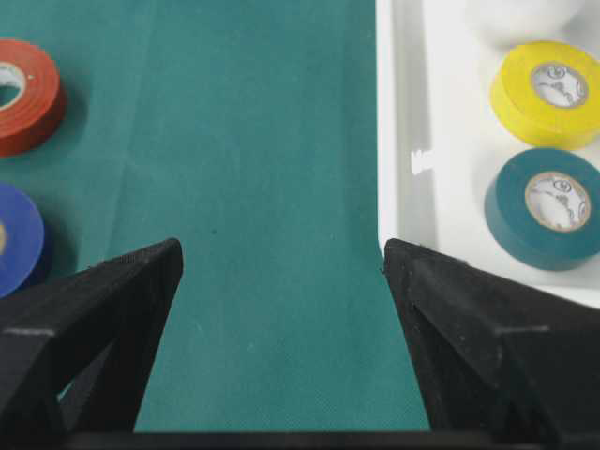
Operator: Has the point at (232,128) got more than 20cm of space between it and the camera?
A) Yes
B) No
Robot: A
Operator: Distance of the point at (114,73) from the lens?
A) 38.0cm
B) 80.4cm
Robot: A
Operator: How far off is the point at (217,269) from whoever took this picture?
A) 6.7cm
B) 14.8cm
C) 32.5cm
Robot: C
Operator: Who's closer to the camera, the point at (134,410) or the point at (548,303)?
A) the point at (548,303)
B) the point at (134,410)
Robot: A
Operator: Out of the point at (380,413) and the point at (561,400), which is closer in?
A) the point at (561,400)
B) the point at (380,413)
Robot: A
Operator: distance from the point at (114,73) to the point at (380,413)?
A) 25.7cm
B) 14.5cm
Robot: A
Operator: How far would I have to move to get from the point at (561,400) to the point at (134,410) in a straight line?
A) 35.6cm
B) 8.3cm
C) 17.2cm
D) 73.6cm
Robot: B
